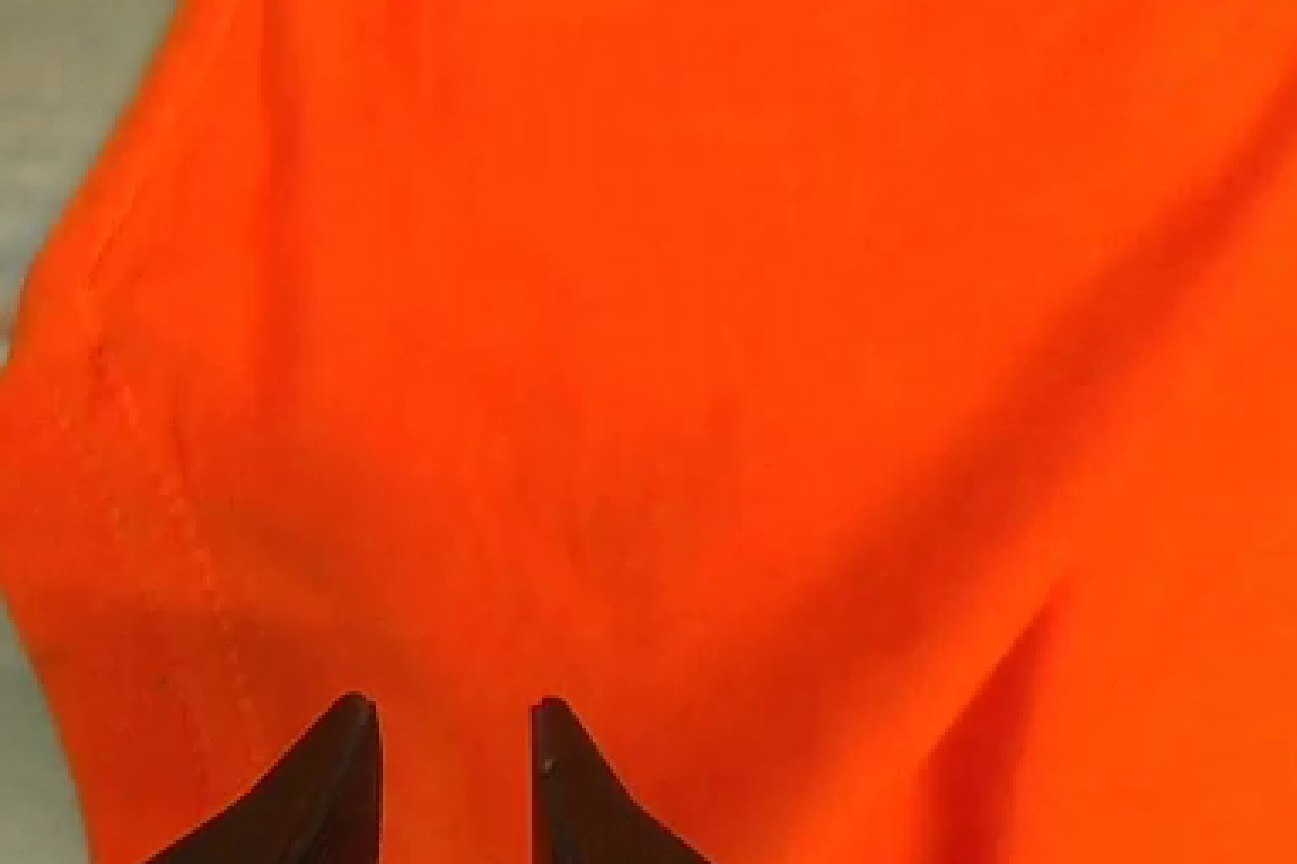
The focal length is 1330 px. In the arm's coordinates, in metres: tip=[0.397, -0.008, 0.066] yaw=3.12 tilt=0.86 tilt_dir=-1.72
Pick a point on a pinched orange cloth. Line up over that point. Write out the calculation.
Pinched orange cloth: at (875, 269)
Spot straight below the gripper: (420, 665)
Offset right in the picture ≈ 0.069 m
Offset up in the picture ≈ 0.059 m
Picture right, in the arm's axes = (cos(yaw), sin(yaw)) = (cos(3.12), sin(3.12)) = (-1.000, 0.022)
Picture up, in the arm's axes = (-sin(yaw), cos(yaw)) = (-0.022, -1.000)
Move = offset right * picture right + offset up * picture up = 0.069 * (-1.000, 0.022) + 0.059 * (-0.022, -1.000) = (-0.070, -0.057) m
Target = tip + move = (0.397, -0.008) + (-0.070, -0.057) = (0.327, -0.065) m
Length of the move = sqrt((-0.070)^2 + (-0.057)^2) = 0.090 m
Lined up already (within 0.02 m)? 0.090 >= 0.02, so no
